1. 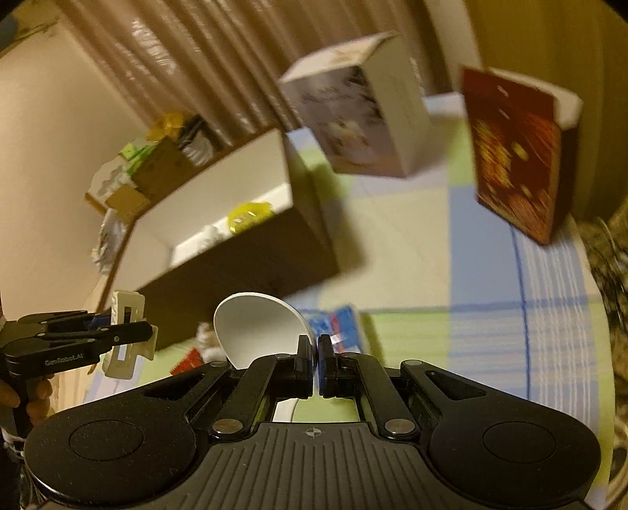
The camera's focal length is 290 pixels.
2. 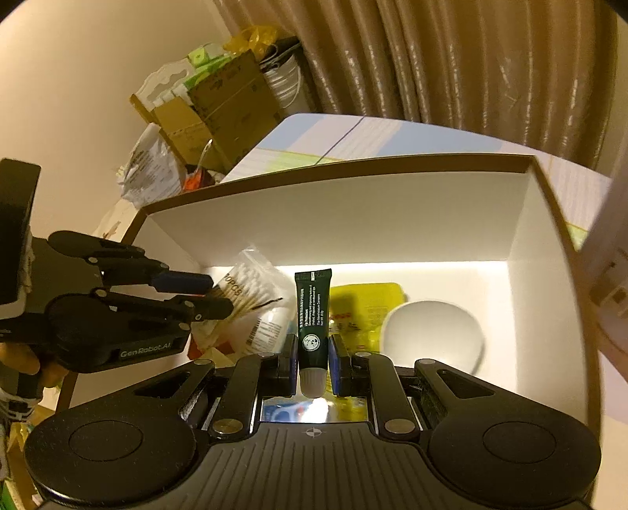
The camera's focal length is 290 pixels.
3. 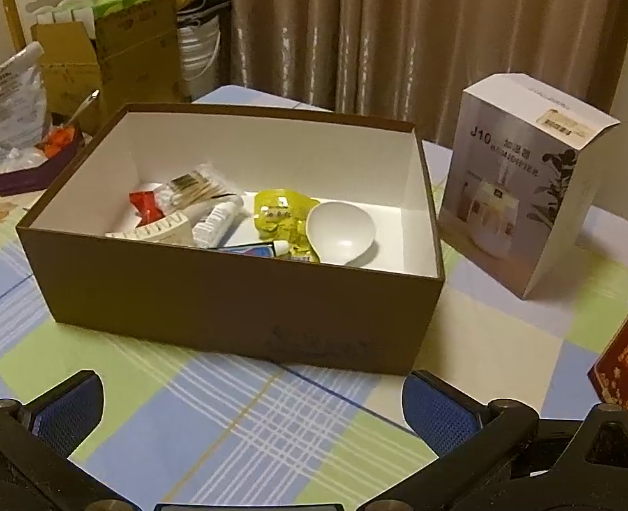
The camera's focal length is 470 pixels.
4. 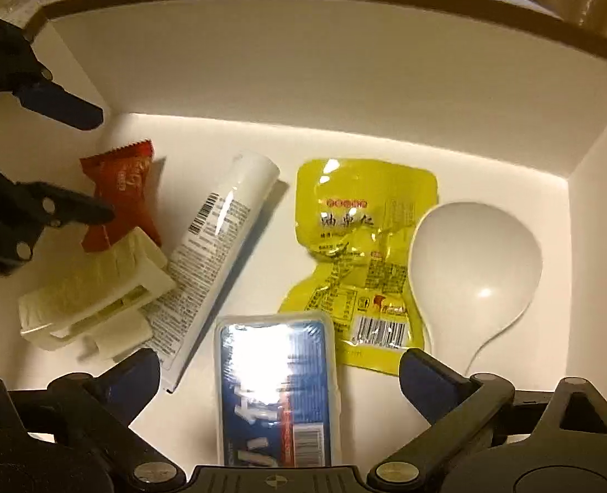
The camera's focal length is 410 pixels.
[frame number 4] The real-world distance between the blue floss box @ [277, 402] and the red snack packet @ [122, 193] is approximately fifteen centimetres.
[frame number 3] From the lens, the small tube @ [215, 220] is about fifty-one centimetres away.
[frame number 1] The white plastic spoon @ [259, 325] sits sixteen centimetres from the camera.
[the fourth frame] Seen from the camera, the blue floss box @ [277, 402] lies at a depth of seventeen centimetres.
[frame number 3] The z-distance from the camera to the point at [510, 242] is forty-six centimetres.
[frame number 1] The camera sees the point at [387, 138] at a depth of thirty-four centimetres.
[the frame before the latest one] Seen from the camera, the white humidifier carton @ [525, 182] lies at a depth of forty-two centimetres.
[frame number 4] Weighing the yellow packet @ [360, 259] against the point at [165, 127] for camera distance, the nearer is the yellow packet @ [360, 259].
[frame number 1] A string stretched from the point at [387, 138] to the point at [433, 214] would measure eleven centimetres.
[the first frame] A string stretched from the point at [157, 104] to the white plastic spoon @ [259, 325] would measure two hundred seven centimetres.
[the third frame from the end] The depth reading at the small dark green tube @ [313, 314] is fourteen centimetres.
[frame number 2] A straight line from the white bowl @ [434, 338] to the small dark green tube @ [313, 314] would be ten centimetres long.
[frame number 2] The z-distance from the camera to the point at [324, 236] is twenty-five centimetres.
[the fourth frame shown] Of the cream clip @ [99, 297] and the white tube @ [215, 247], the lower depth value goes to the cream clip.
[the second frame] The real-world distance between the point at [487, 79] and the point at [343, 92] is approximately seventy-two centimetres.
